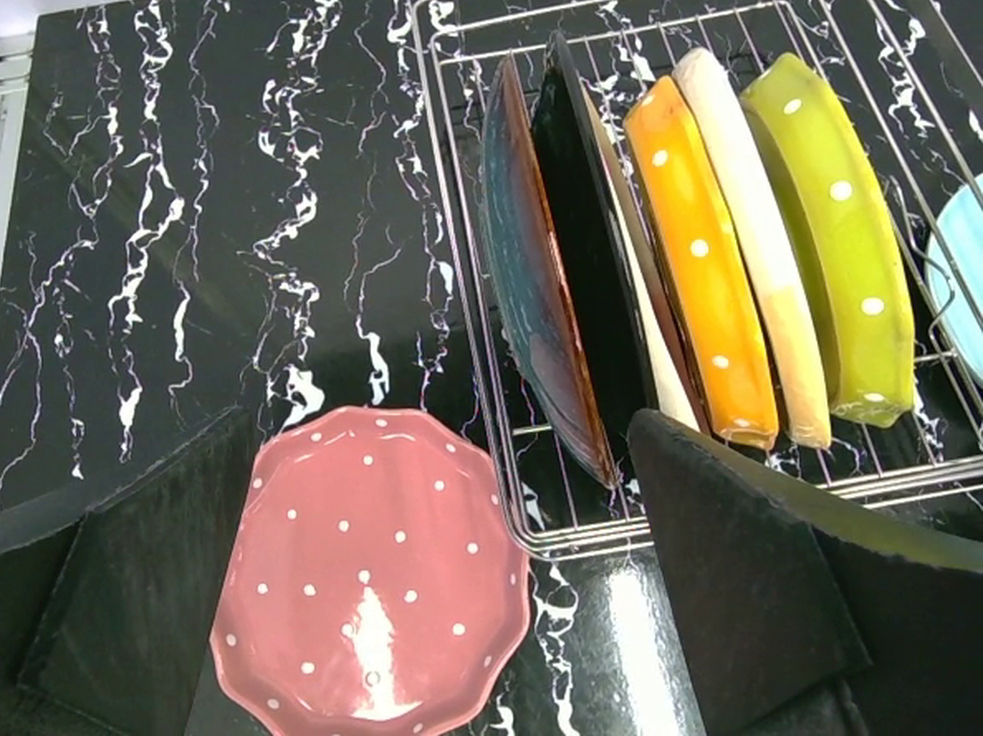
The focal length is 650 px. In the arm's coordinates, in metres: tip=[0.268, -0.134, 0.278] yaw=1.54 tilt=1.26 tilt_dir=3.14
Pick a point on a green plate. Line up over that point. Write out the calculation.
Green plate: pixel (834, 210)
Spot straight below the gripper: (483, 540)
Gap right in the picture ≈ 0.146 m
Gap up in the picture ≈ 0.110 m
Picture right, in the arm's axes = (cos(yaw), sin(yaw)) = (cos(1.54), sin(1.54)) = (0.031, 1.000)
Picture up, in the arm's axes = (-sin(yaw), cos(yaw)) = (-1.000, 0.031)
Move = gap right × picture right + gap up × picture up = 0.146 × (0.031, 1.000) + 0.110 × (-1.000, 0.031) = (-0.105, 0.149) m
Target = tip + move = (0.268, -0.134) + (-0.105, 0.149) = (0.163, 0.015) m
Distance to move = √((-0.105)² + 0.149²) = 0.182 m
Lined up already (within 0.02 m)? 0.182 ≥ 0.02, so no
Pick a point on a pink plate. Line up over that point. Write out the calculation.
Pink plate: pixel (374, 611)
Spot straight below the gripper: (483, 540)
Gap right in the picture ≈ -0.065 m
Gap up in the picture ≈ -0.041 m
Picture right, in the arm's axes = (cos(yaw), sin(yaw)) = (cos(1.54), sin(1.54)) = (0.031, 1.000)
Picture up, in the arm's axes = (-sin(yaw), cos(yaw)) = (-1.000, 0.031)
Move = gap right × picture right + gap up × picture up = -0.065 × (0.031, 1.000) + (-0.041) × (-1.000, 0.031) = (0.039, -0.066) m
Target = tip + move = (0.268, -0.134) + (0.039, -0.066) = (0.307, -0.200) m
Distance to move = √(0.039² + (-0.066)²) = 0.077 m
Lined up already (within 0.02 m)? 0.077 ≥ 0.02, so no
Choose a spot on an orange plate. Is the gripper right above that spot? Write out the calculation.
Orange plate: pixel (709, 288)
Spot straight below the gripper: (483, 540)
Gap right in the picture ≈ 0.096 m
Gap up in the picture ≈ 0.081 m
Picture right, in the arm's axes = (cos(yaw), sin(yaw)) = (cos(1.54), sin(1.54)) = (0.031, 1.000)
Picture up, in the arm's axes = (-sin(yaw), cos(yaw)) = (-1.000, 0.031)
Move = gap right × picture right + gap up × picture up = 0.096 × (0.031, 1.000) + 0.081 × (-1.000, 0.031) = (-0.078, 0.099) m
Target = tip + move = (0.268, -0.134) + (-0.078, 0.099) = (0.190, -0.035) m
Distance to move = √((-0.078)² + 0.099²) = 0.126 m
Lined up (within 0.02 m)? 0.126 ≥ 0.02, so no
